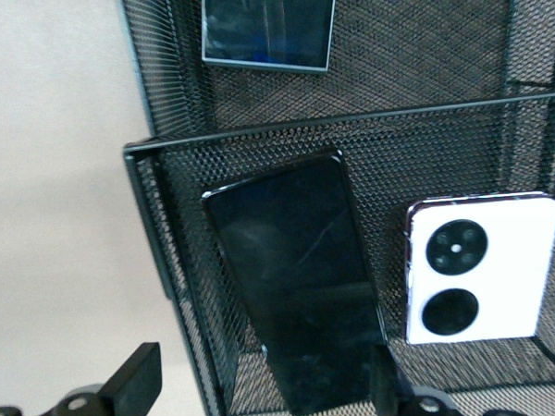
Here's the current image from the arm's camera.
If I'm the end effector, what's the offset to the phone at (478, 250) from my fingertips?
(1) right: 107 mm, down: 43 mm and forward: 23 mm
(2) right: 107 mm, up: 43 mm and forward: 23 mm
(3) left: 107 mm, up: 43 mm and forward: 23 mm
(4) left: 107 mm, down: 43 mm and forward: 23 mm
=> 2
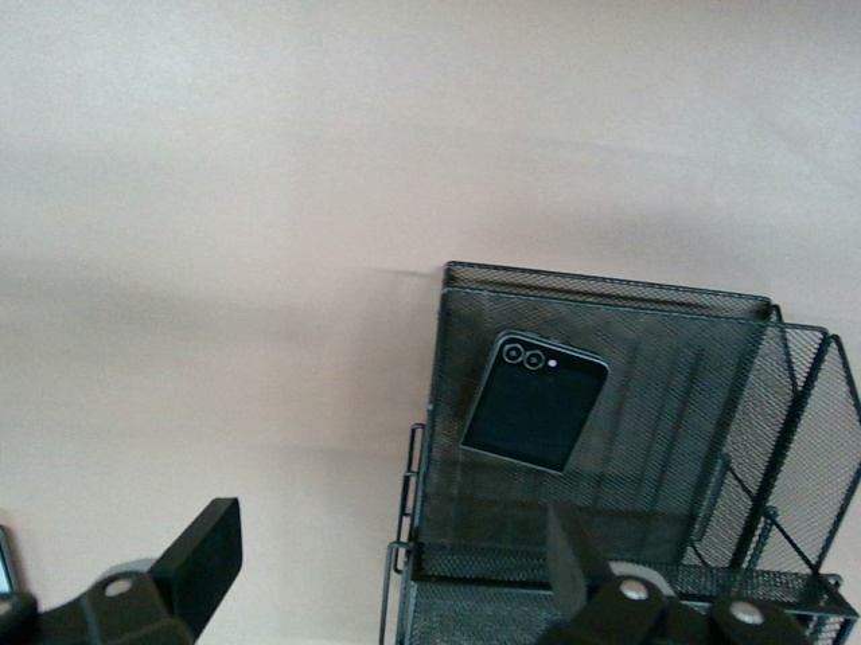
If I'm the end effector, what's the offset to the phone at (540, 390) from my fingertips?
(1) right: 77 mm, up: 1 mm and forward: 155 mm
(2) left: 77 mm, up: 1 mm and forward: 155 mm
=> 1
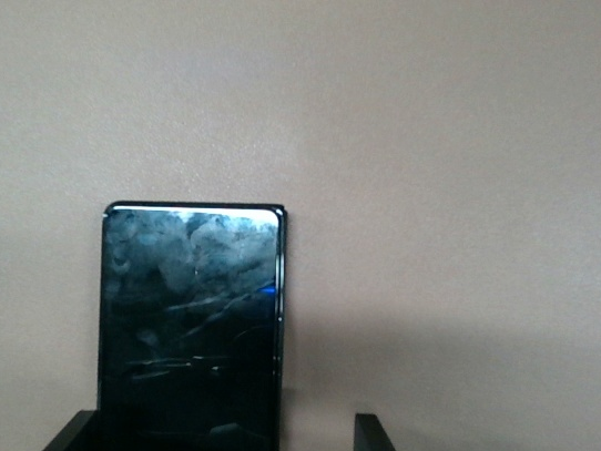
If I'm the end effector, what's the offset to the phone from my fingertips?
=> left: 16 mm, up: 15 mm and forward: 3 mm
